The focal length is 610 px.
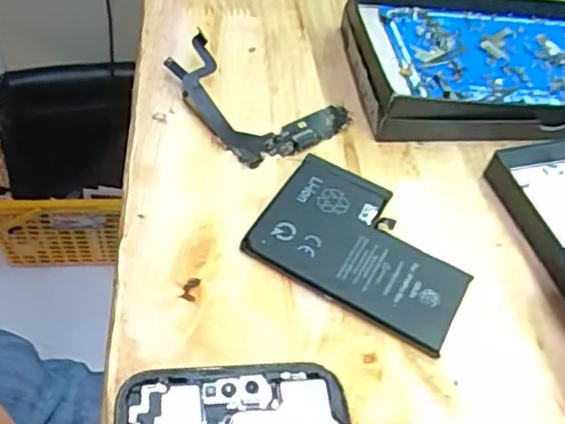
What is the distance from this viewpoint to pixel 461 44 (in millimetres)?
340

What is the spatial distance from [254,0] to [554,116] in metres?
0.188

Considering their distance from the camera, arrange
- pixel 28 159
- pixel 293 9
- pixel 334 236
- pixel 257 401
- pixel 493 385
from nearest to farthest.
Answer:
pixel 257 401, pixel 493 385, pixel 334 236, pixel 293 9, pixel 28 159

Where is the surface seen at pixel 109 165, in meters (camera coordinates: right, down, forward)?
(-0.277, -0.074, 0.961)

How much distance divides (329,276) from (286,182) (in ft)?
0.175

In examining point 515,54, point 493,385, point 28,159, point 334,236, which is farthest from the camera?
point 28,159

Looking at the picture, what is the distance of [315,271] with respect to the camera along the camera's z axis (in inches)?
10.20

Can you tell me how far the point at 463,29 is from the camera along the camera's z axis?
0.349 m

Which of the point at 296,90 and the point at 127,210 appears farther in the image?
the point at 296,90

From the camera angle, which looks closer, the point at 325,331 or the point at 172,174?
the point at 325,331

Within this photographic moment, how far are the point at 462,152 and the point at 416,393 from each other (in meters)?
0.132

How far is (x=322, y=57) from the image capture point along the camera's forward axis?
0.359 m

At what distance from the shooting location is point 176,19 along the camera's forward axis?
361 millimetres

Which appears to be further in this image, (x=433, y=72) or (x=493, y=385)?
(x=433, y=72)

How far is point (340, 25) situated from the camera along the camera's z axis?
14.49 inches

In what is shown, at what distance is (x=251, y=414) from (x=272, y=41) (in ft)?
0.743

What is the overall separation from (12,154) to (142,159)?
77.7cm

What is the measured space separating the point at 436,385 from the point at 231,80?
0.192m

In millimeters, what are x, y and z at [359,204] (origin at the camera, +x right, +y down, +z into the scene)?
(34, -4, 282)

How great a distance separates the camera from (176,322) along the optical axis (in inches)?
9.59

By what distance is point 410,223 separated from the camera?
281mm

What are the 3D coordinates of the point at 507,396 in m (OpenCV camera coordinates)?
(0.082, 0.068, 0.239)

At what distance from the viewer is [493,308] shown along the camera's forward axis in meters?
0.262
